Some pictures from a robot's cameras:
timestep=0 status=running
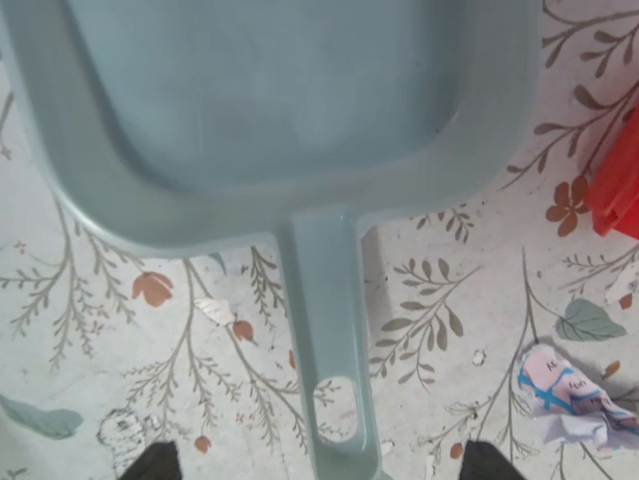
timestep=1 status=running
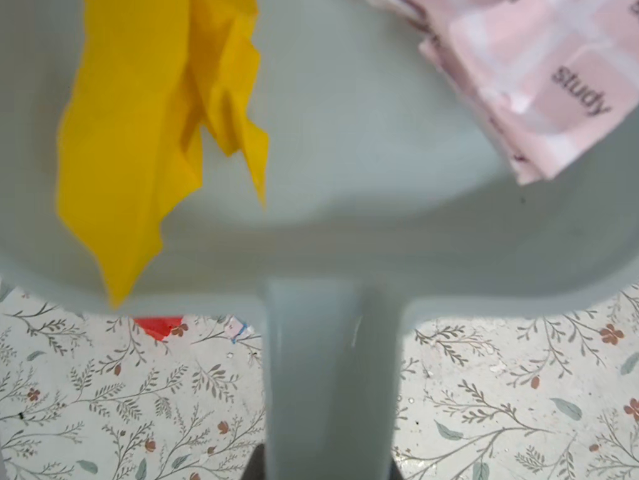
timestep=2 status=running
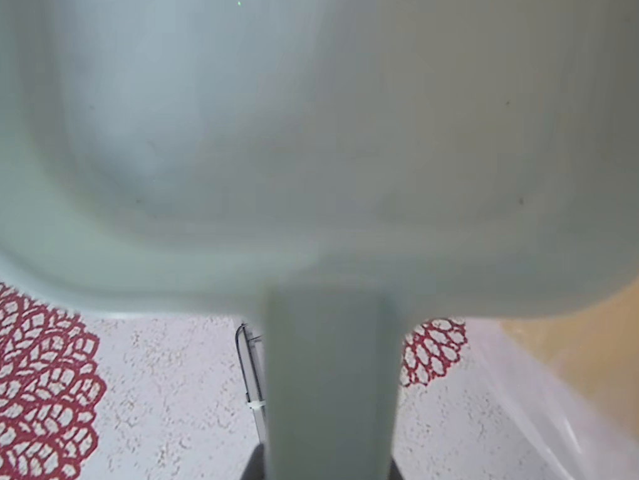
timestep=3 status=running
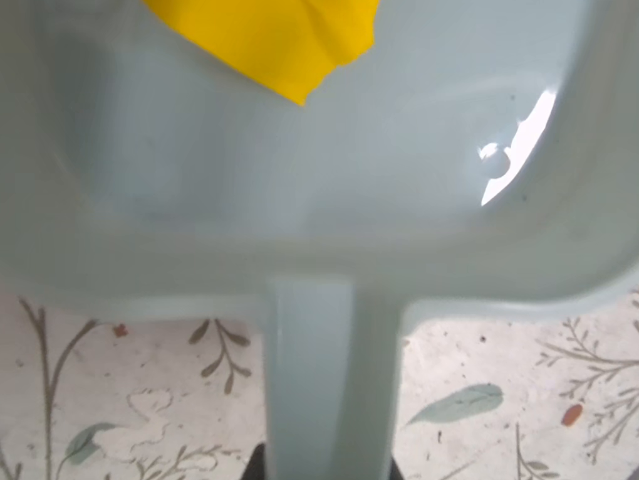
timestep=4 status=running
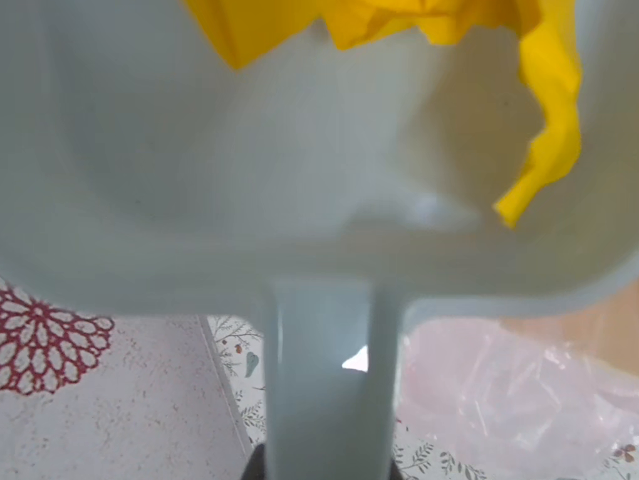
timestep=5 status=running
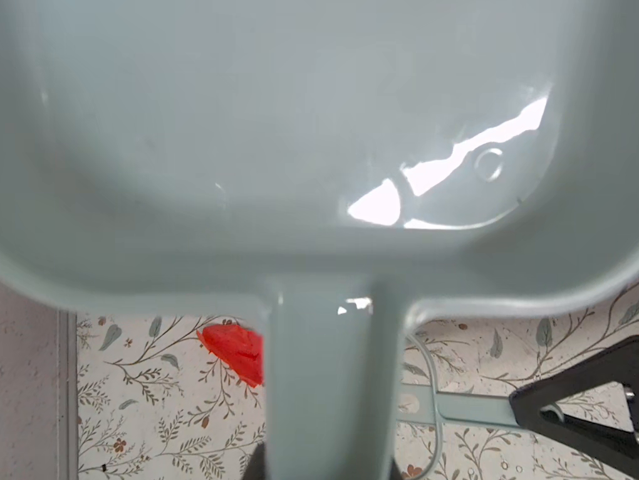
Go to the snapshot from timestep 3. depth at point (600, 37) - 8.4 centimeters
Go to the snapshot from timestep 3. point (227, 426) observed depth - 12.9 centimeters
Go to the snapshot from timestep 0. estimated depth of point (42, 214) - 12.1 centimeters
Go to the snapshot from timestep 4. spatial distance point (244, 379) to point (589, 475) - 36.8 centimeters
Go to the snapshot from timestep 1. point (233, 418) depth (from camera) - 43.3 centimeters
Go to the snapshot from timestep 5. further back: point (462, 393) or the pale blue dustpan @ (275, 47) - Point (462, 393)
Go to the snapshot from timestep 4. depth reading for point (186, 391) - 58.4 centimeters
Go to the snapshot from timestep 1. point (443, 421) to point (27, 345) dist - 44.7 centimeters
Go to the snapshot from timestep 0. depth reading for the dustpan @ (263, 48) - 11.4 centimeters
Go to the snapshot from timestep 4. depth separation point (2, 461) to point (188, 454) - 14.2 centimeters
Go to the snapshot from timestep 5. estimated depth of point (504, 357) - 40.4 centimeters
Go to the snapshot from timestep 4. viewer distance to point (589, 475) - 34.1 centimeters
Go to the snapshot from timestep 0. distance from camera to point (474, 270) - 14.9 centimeters
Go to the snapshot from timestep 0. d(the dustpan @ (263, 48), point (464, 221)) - 8.2 centimeters
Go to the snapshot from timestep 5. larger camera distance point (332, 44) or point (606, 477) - Point (606, 477)
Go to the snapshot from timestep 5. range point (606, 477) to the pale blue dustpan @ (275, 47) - 43.8 centimeters
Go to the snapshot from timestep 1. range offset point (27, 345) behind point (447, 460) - 6.9 centimeters
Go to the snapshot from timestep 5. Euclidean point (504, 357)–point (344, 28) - 40.1 centimeters
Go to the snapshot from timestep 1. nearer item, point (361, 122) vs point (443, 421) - Point (361, 122)
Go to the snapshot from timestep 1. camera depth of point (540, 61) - 7.7 centimeters
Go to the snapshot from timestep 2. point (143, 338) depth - 55.7 centimeters
